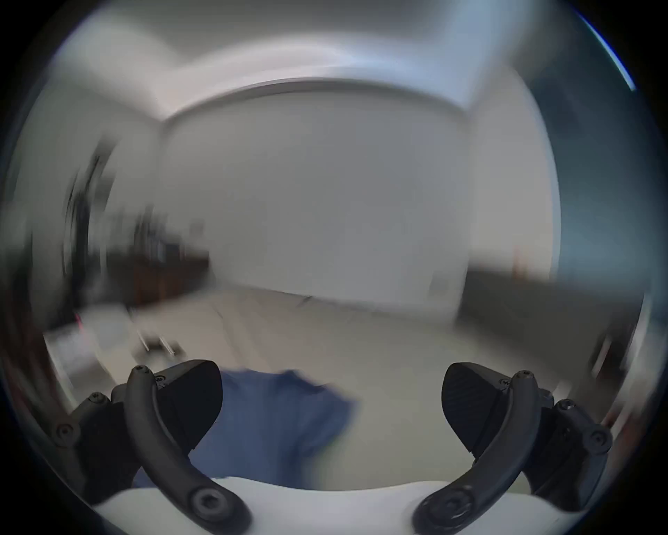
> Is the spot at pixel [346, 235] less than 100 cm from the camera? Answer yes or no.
No.
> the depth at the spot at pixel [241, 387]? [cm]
41.6 cm.
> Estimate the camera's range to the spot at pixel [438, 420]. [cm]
49.9 cm.
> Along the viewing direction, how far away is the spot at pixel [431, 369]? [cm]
89.8 cm.
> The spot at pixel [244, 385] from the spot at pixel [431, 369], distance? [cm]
93.2 cm.
